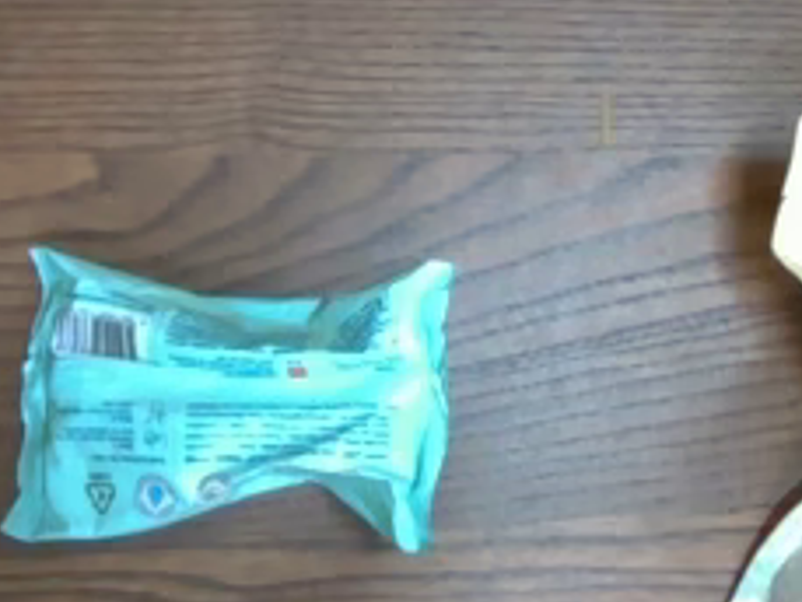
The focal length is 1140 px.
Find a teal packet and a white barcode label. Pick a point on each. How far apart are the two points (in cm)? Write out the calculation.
Teal packet: pixel (204, 400), depth ≈ 31.9 cm
White barcode label: pixel (96, 330), depth ≈ 32.1 cm
Difference across the image ≈ 3.7 cm
Depth difference = 32.1 − 31.9 = 0.2 cm
Total distance = √(difference across the image² + depth difference²) = √(3.7² + 0.2²) = 3.7 cm
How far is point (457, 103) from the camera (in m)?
0.369
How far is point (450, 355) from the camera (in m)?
0.362
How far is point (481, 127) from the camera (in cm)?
37.0
